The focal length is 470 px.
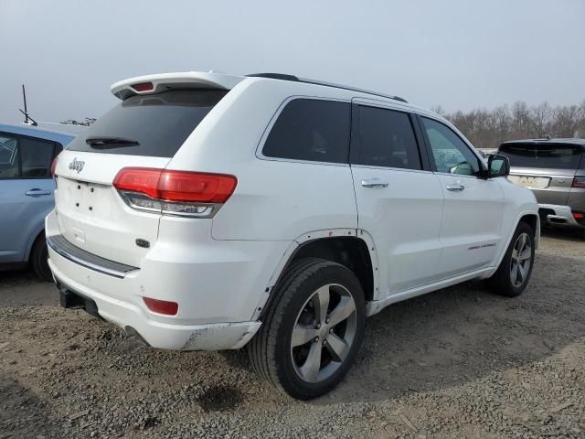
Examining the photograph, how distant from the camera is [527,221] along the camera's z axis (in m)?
5.09

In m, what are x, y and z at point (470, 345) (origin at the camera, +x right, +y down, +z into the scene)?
(1.37, 0.97, 3.65)

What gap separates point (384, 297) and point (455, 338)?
0.99 metres

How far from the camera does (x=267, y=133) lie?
2504mm

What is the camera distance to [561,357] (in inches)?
138

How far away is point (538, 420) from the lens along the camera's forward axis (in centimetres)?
271

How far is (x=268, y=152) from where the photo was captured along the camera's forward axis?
2.48 m

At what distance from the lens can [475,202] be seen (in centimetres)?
400

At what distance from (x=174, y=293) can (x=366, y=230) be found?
1.25m

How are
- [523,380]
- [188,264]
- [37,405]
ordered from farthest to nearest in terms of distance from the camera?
[523,380], [37,405], [188,264]

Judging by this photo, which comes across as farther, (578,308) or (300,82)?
(578,308)

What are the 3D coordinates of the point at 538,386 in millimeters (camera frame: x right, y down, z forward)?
(1595, 1080, 3072)

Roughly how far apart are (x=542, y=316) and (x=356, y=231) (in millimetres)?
2561

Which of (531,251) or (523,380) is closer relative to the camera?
(523,380)

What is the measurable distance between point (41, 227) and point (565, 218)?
7.57 metres

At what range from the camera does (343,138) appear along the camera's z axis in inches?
117

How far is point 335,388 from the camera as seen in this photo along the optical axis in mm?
2910

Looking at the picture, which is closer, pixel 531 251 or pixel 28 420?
pixel 28 420

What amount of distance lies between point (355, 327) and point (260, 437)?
0.88 metres

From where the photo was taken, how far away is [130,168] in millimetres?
2336

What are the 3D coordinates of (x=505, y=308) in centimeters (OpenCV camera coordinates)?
(204, 85, 453)

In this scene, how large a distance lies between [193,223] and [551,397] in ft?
8.06

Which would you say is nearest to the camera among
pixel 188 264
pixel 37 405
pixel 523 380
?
pixel 188 264
